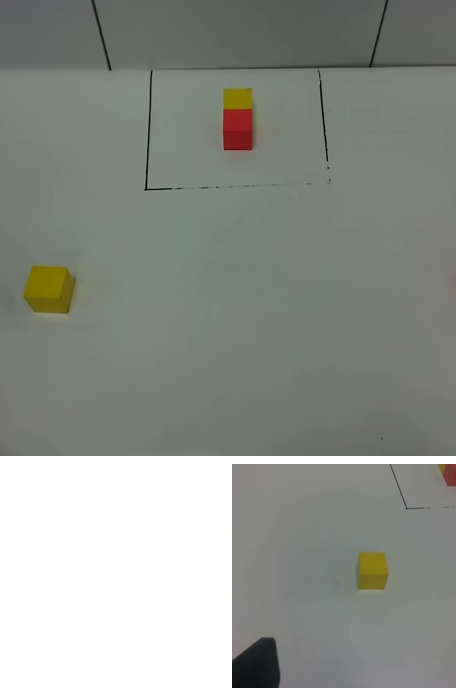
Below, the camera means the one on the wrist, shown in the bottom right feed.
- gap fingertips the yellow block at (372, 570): 24.3cm.
